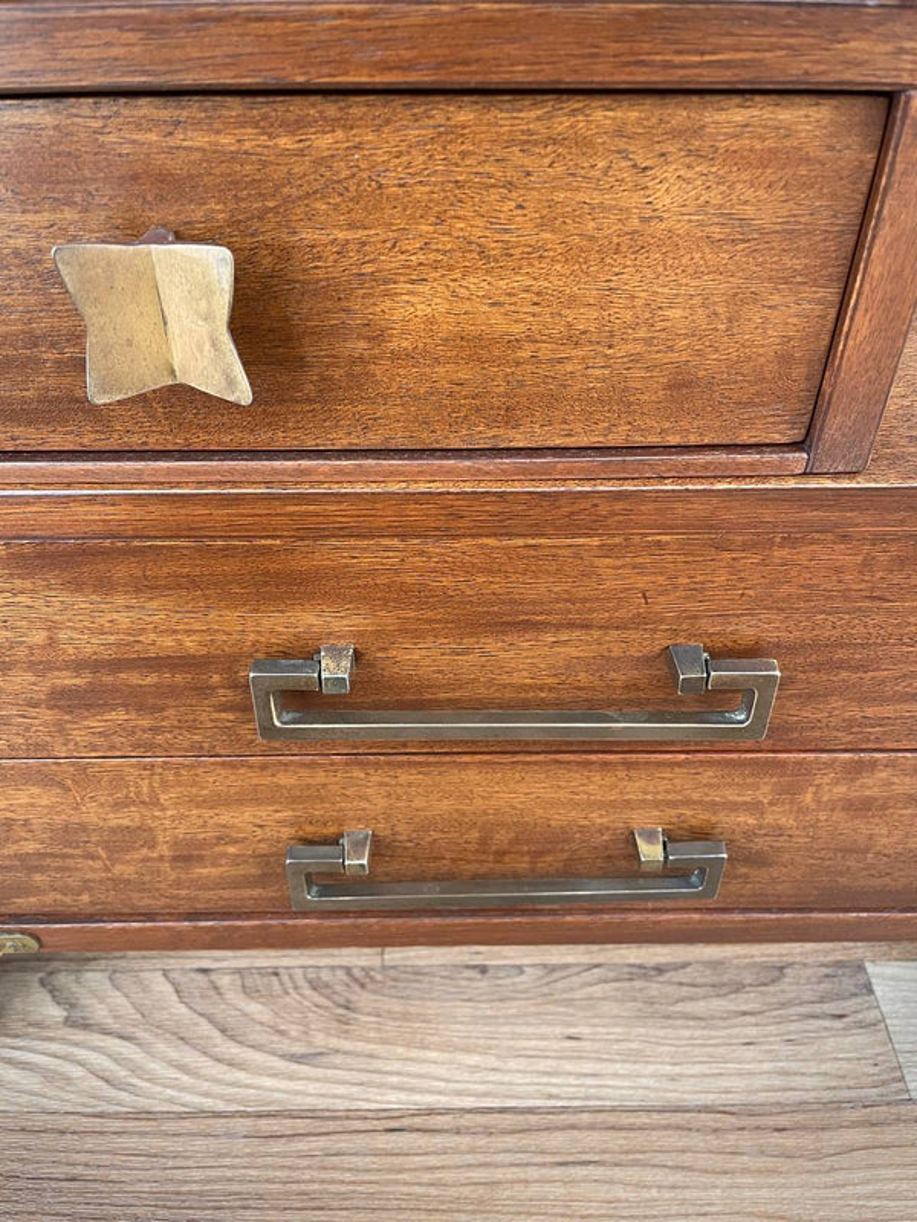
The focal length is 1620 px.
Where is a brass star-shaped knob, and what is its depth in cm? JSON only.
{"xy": [155, 316], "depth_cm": 40.4}
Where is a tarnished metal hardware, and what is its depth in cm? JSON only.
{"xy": [520, 723], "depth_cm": 48.6}
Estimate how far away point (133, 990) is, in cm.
60.1
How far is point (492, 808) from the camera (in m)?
0.520
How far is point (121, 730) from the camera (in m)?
0.497
